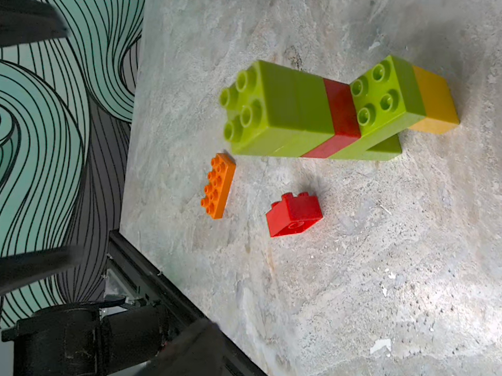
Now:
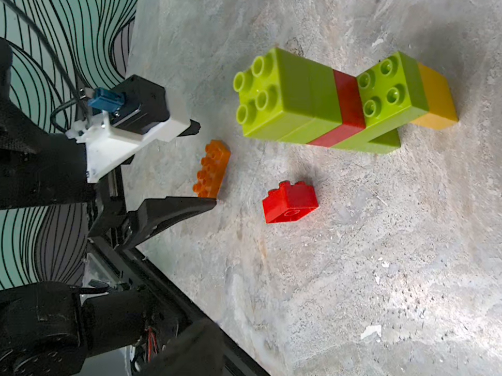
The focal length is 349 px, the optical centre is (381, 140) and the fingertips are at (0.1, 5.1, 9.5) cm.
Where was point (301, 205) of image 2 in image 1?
[305, 217]
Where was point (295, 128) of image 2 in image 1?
[285, 143]
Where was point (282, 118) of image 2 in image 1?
[269, 134]
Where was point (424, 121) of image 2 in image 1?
[423, 125]
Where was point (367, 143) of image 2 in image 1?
[366, 151]
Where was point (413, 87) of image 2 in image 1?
[408, 92]
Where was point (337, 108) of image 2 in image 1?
[328, 119]
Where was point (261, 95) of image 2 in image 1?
[246, 111]
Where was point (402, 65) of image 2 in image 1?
[395, 69]
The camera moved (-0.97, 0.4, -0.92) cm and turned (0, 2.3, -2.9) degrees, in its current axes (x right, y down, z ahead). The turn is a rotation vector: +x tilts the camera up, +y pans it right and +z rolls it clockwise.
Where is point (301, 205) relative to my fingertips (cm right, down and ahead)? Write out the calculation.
Same point in image 1: (305, 217)
Lens distortion: small
Without the rotation = (305, 217) rotated by (0, -2.3, 2.9) degrees = (286, 213)
Shift in x = 286 - 301 = -15 px
Pixels from centre = 286 - 381 = -95 px
Depth = (focal length × move right - pixels from centre × move ahead) / shift = (349 × (-0.97) - (-95) × (-0.92)) / (-15) = (-338.53 - 87.4) / (-15) = -425.93 / (-15) = 28.4 cm
Right of the camera ≈ -6.6 cm
Down from the camera ≈ 5.0 cm
From the fingertips = (right, down, depth) - fingertips = (-6.6, 5.0, 28.4) - (0.1, 5.1, 9.5) = (-6.7, -0.1, 18.9) cm
Between the fingers? no
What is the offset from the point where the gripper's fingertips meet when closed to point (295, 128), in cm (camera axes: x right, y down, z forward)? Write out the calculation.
Same point in image 1: (285, 143)
Lens distortion: small
Without the rotation = (285, 143) rotated by (0, -2.3, 2.9) degrees = (270, 138)
Shift in x = 270 - 295 = -25 px
Pixels from centre = 270 - 381 = -111 px
Depth = (focal length × move right - pixels from centre × move ahead) / shift = (349 × (-0.97) - (-111) × (-0.92)) / (-25) = (-338.53 - 102.12) / (-25) = -440.65 / (-25) = 17.6 cm
Right of the camera = (x - centre x) × depth / focal length = (295 - 381) × 17.6 / 349 = -4.3 cm
Down from the camera = (y - centre y) × depth / focal length = (128 - 140) × 17.6 / 349 = -0.6 cm
From the fingertips = (right, down, depth) - fingertips = (-4.3, -0.6, 17.6) - (0.1, 5.1, 9.5) = (-4.4, -5.7, 8.1) cm
Between the fingers? no
